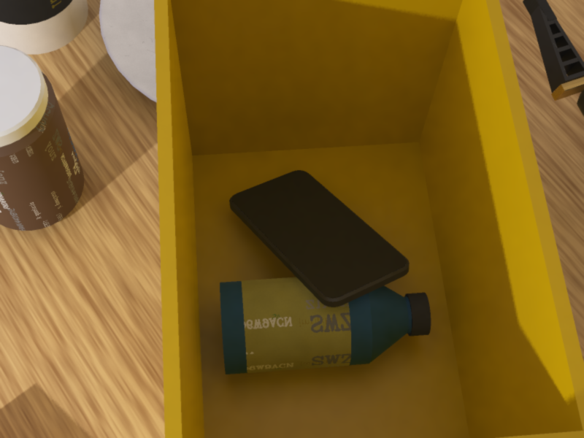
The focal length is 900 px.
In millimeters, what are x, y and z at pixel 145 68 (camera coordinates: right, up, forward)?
(-121, 125, 745)

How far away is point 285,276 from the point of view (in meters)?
0.680

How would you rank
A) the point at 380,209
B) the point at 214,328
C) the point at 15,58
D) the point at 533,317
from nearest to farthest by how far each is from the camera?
the point at 533,317
the point at 15,58
the point at 214,328
the point at 380,209

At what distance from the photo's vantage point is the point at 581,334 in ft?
2.200

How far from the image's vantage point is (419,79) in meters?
0.654

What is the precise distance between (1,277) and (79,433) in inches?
5.37

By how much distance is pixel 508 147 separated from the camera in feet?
1.645

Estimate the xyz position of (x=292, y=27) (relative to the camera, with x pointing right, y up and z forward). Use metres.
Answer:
(0.000, 0.125, 0.586)

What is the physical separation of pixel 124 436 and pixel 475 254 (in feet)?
0.892

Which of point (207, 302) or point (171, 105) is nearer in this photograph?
point (171, 105)

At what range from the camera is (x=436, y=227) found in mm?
691

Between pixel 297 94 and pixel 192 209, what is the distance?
0.375 ft

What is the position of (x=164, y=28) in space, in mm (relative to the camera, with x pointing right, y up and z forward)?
(-72, 108, 510)

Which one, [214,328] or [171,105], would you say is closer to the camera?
[171,105]

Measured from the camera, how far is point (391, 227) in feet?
2.300

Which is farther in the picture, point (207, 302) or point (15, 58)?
point (207, 302)

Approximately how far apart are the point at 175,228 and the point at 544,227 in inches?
7.43

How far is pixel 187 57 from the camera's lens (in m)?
0.606

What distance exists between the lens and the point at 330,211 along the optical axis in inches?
26.25

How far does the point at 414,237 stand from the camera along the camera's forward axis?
698 millimetres

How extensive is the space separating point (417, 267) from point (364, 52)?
0.173 metres

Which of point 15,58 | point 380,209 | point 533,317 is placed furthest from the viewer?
point 380,209

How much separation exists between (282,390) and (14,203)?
234 mm
